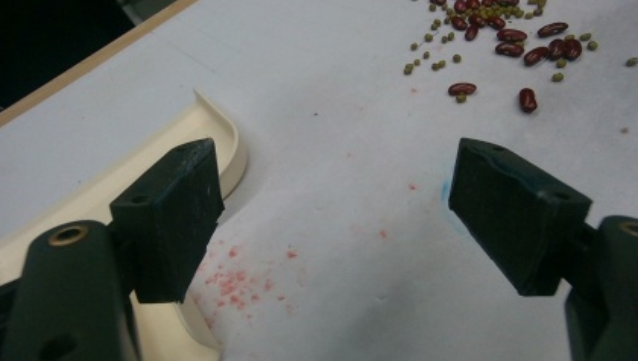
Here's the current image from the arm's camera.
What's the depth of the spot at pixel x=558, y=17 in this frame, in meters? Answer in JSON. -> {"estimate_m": 0.209}
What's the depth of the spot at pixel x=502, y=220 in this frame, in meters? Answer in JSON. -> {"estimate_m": 0.088}
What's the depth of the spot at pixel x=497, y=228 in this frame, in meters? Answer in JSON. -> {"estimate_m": 0.090}
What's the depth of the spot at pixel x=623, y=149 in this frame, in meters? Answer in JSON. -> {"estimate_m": 0.149}
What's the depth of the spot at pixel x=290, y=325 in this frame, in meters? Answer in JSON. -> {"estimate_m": 0.144}
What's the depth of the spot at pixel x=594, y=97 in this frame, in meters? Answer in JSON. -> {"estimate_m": 0.168}
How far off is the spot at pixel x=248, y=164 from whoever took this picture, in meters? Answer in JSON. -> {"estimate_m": 0.208}
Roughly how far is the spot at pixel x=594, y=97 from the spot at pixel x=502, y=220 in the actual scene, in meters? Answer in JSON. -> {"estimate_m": 0.134}
